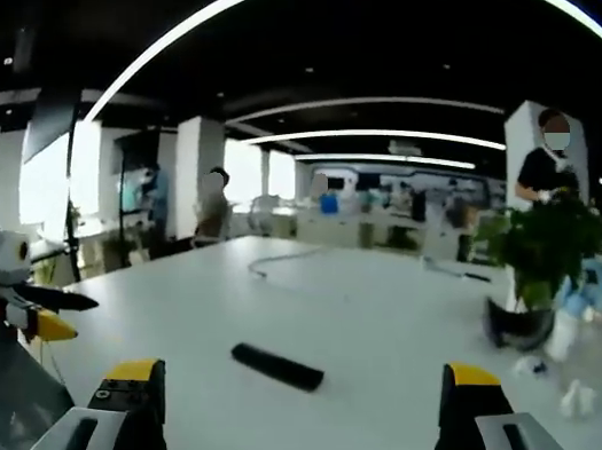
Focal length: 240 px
Input: Estimate how far from the lens the surface at (255, 124) is.
Output: ~4.34 m
Input: how far away is the surface at (264, 107) from the camera in this shot
Output: ~3.41 m
Input: the depth at the surface at (495, 274)?
Output: ~0.74 m
Input: For the log: distance between the surface at (264, 107) and the surface at (396, 154)?
Output: ~2.80 m
